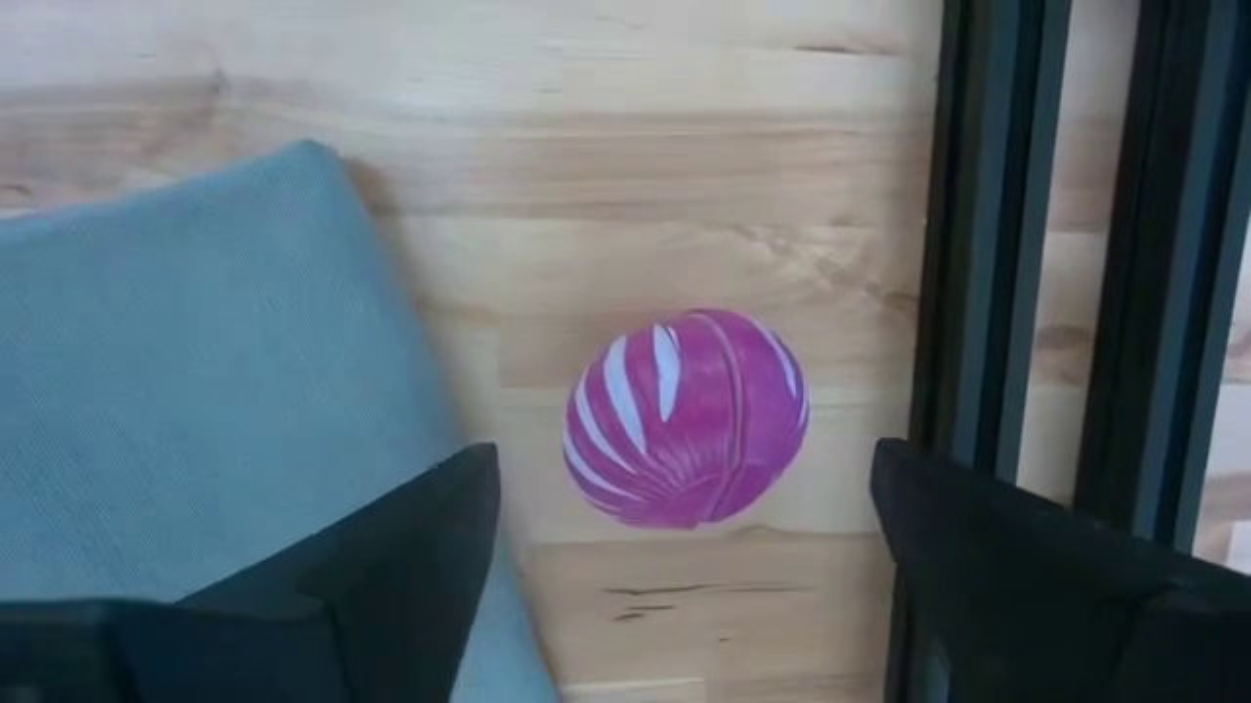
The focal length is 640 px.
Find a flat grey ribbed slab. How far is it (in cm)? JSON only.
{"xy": [176, 391], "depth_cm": 13.4}
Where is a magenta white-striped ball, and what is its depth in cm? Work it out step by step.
Position in the image: (689, 418)
Opposite edges: (566, 465), (804, 381)
Apparent size = sqrt((804 - 566)^2 + (465 - 381)^2) = 252 px
Physical size: about 5.3 cm
Distance from the camera = focal length * physical size / apparent size = 640 * 5.3 / 252 = 13.5 cm
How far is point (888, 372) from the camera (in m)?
0.175
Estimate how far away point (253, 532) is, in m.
0.144
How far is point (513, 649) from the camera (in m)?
0.170
